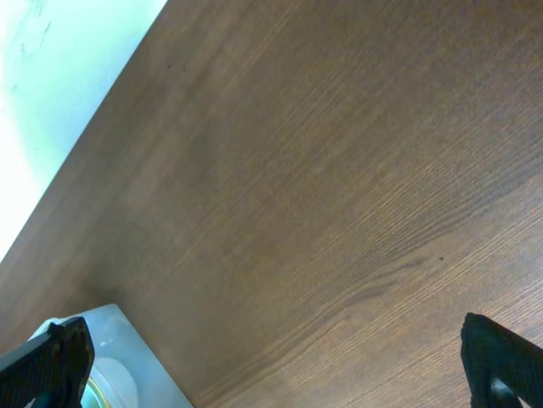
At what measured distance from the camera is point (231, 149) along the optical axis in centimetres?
43.0

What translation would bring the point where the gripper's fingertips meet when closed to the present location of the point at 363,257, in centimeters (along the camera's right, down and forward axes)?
(9.6, 2.0, 28.2)

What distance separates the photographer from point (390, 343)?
37.3cm

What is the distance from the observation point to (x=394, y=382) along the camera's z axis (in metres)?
0.374

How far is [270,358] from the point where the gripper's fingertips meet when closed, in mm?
365

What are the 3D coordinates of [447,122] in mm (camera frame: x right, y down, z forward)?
(161, -74, 336)

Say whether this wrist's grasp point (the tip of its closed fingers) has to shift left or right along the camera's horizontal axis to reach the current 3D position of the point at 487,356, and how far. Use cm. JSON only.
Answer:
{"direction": "right", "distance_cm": 5.0}

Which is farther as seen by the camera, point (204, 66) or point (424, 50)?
point (204, 66)

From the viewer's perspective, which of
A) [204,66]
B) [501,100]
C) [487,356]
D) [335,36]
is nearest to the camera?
[487,356]

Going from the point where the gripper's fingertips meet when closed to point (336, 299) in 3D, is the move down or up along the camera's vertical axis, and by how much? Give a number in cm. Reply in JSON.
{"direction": "down", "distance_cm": 6.7}

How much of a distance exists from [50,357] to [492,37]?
1.253 feet

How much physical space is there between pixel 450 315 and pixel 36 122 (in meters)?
0.530

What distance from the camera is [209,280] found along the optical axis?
45.7cm

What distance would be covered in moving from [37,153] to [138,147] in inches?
5.99

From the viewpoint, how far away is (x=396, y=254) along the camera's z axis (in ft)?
1.193

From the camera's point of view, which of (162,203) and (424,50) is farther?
(162,203)

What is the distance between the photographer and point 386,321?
0.372 metres

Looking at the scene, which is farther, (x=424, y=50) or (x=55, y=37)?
(x=55, y=37)

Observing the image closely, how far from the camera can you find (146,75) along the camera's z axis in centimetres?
47.3

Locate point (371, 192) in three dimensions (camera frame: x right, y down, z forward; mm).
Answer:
(100, -12, 369)

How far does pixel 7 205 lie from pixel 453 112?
0.611m

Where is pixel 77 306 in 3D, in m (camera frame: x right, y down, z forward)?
(-0.299, 0.158, 0.561)

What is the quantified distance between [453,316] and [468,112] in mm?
189

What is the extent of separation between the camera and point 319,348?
1.326 feet

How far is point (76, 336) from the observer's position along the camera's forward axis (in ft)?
0.289

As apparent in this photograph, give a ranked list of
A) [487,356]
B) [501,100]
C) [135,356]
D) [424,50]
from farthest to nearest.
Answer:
[135,356] → [424,50] → [501,100] → [487,356]

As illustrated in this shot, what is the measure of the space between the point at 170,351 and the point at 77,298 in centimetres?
18.4
